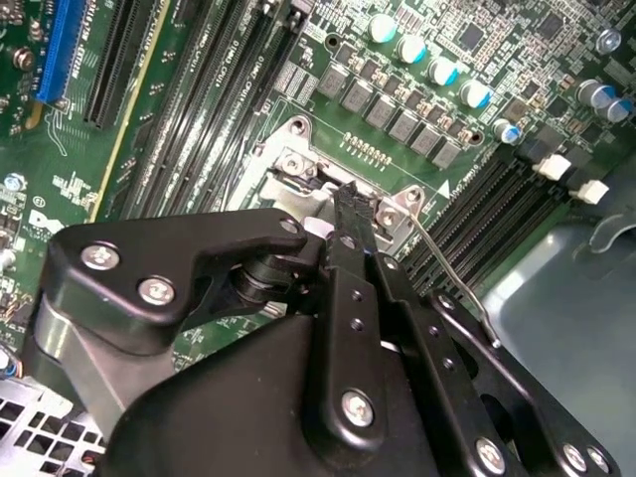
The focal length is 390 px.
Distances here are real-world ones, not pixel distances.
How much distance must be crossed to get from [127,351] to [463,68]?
0.453ft

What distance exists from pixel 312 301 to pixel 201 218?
0.120 feet

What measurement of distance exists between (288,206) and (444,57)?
80mm

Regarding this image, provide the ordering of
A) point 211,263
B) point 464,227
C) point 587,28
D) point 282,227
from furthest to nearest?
point 464,227, point 587,28, point 282,227, point 211,263

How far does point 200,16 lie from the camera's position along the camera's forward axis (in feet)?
0.435

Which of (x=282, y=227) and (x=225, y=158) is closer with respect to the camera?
(x=282, y=227)

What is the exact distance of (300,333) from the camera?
0.271ft

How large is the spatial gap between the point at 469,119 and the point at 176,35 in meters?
0.108

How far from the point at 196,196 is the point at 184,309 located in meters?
0.105

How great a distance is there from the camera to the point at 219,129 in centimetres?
15.2

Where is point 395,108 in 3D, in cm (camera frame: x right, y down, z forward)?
(2.9, -4.8, 14.6)

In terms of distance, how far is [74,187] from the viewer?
168 mm

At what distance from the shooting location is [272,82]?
14.4cm

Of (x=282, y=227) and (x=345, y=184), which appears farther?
(x=345, y=184)

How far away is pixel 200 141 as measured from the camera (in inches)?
6.09

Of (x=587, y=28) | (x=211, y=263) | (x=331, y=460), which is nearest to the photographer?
(x=331, y=460)

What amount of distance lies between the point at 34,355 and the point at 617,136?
7.84 inches

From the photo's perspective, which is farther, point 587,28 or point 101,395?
point 587,28

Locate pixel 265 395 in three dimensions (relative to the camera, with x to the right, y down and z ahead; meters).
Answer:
(-0.008, 0.026, 0.065)

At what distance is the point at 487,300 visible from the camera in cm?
19.1

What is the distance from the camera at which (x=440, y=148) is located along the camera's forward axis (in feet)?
0.489

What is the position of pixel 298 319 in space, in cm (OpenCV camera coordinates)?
(-0.4, 1.8, 8.7)

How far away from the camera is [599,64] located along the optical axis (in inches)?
5.47
